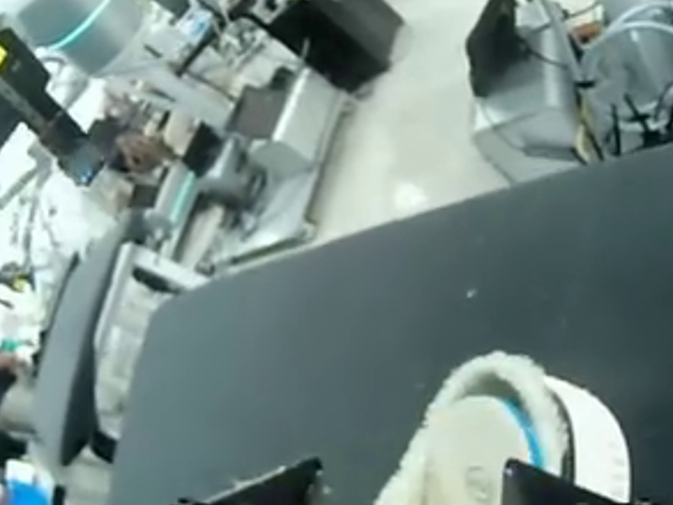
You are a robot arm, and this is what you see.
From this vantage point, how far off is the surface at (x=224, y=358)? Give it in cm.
Around 43.9 cm.
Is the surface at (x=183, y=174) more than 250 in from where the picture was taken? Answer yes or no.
No.
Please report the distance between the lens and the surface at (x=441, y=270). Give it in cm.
Maybe 27.9 cm.
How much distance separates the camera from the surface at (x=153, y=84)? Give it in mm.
Approximately 1989 mm.
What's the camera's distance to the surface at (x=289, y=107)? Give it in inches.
Its depth is about 78.3 in.
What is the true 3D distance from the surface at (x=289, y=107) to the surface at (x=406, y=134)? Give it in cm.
It comes to 55.1 cm.
